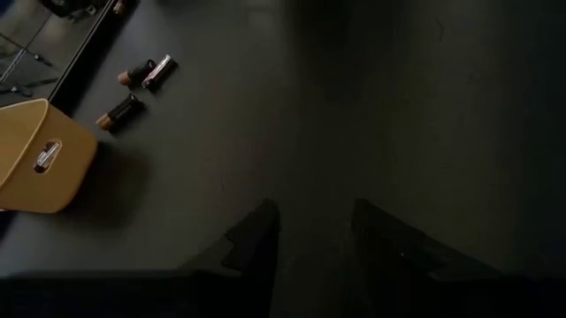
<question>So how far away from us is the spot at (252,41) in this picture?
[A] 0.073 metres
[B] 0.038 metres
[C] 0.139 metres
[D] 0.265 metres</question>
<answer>D</answer>
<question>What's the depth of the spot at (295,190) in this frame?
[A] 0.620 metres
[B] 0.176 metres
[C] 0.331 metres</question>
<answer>B</answer>
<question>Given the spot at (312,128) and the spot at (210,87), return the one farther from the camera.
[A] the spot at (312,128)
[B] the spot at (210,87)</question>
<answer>B</answer>
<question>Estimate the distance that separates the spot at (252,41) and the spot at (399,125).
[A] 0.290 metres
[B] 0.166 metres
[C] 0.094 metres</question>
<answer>B</answer>
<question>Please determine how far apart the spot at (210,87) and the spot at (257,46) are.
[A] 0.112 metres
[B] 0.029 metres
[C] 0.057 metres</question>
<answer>C</answer>
